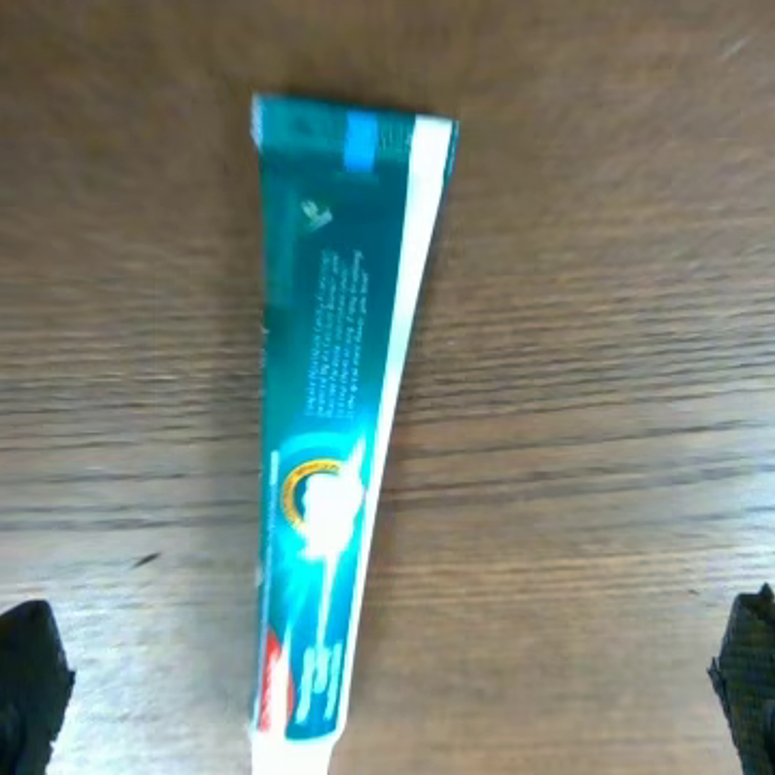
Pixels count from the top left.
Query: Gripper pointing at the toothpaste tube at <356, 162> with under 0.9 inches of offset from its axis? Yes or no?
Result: no
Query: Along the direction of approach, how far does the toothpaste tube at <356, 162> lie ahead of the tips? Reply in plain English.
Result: The approach-axis offset between the TCP and the toothpaste tube at <356, 162> is 2.3 inches.
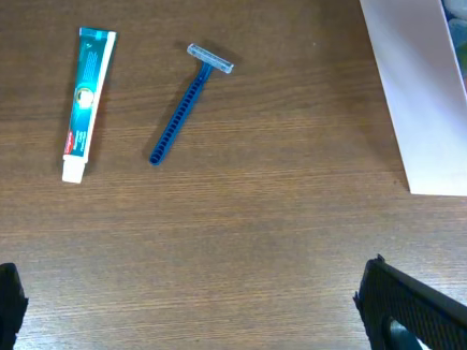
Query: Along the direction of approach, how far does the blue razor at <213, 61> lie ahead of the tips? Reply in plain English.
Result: The approach-axis offset between the TCP and the blue razor at <213, 61> is 9.9 inches.
